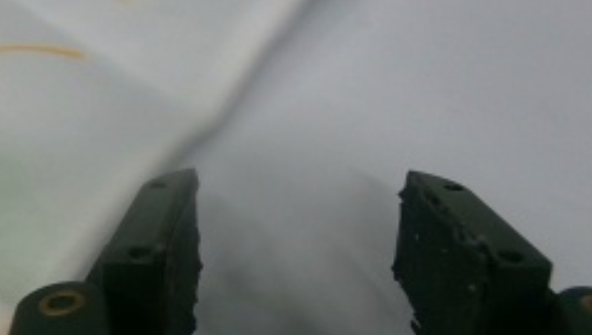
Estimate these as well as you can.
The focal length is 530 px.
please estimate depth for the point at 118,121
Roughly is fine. approximately 5 in
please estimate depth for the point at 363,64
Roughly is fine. approximately 6 in
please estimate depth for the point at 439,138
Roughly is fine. approximately 6 in
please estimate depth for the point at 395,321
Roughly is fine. approximately 5 in
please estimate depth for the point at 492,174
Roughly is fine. approximately 5 in
